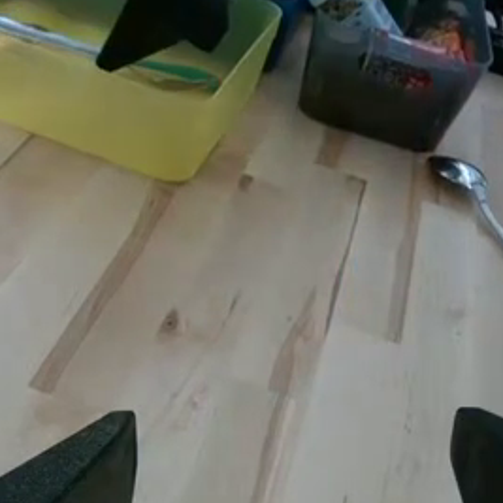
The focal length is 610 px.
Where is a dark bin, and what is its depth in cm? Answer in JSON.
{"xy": [353, 98], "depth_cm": 48.3}
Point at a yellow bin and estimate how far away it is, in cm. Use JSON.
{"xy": [151, 127], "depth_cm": 38.2}
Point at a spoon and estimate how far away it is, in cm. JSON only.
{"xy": [449, 168], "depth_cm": 47.9}
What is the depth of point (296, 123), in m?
0.49
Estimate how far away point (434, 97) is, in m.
0.47
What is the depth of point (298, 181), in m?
0.44
